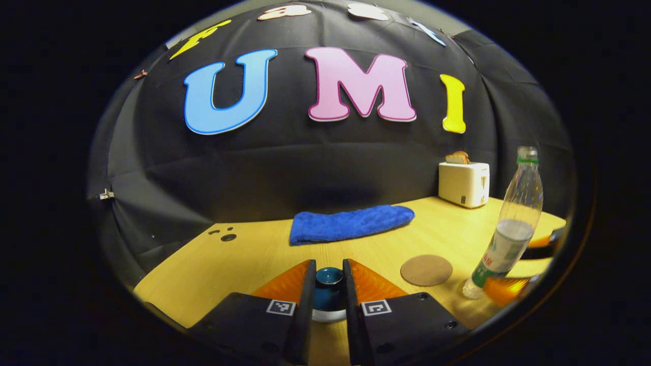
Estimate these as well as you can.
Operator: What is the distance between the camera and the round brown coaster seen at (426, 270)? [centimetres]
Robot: 21.2 centimetres or so.
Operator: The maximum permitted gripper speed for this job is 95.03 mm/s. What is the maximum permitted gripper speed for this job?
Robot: The maximum permitted gripper speed is 95.03 mm/s.
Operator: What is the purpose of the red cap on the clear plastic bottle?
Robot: The cap on the clear plastic bottle is green, not red, and it closes the bottle.
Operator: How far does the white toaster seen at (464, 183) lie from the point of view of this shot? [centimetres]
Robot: Its depth is about 41.1 centimetres.
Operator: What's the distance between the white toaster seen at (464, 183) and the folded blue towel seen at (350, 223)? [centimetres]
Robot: Estimated: 41.2 centimetres.
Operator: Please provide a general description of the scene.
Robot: A gripper with orange fingers is positioned over a light wooden table in front of a black fabric backdrop decorated with large colored letters. On the table are a blue cloth, a toaster, a round brown disc and a plastic bottle. A small blue-green item is visible between the fingers of the gripper.
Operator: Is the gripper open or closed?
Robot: Partly open.
